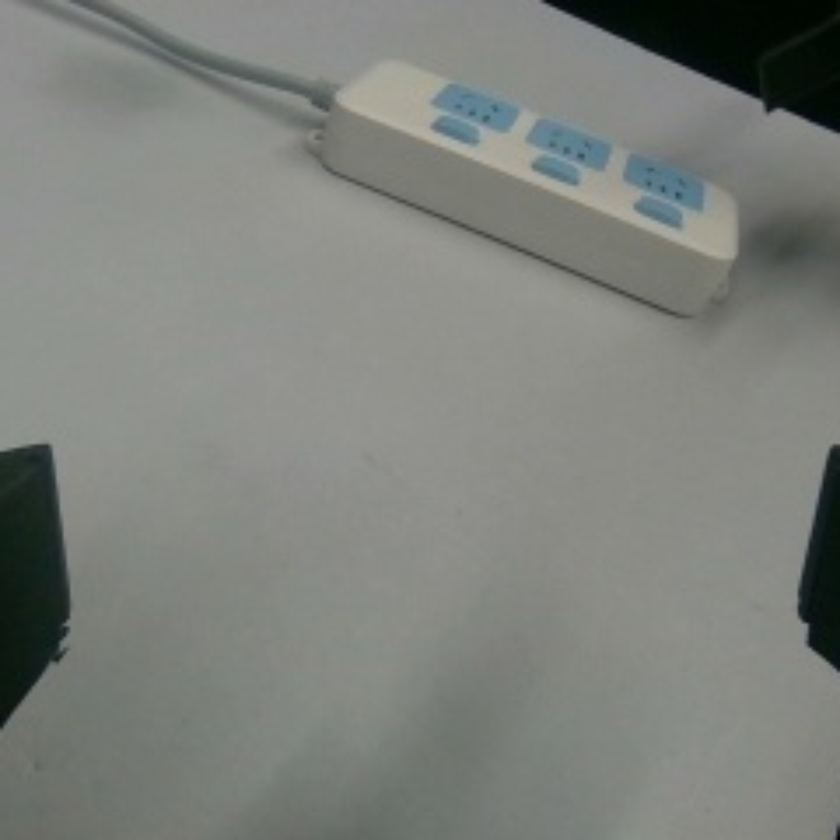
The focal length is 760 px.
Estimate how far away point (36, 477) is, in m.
0.079
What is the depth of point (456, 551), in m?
0.194
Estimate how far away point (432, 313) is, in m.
0.263
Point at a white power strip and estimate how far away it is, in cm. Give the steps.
Position in the image: (526, 180)
Edges: (333, 99), (730, 263)
Span in the image = √((730 - 333)² + (263 - 99)²) = 430 px
Physical span ≈ 16.4 cm
Distance = focal length × physical span / span in the image = 760 × 16.4 / 430 = 29.0 cm
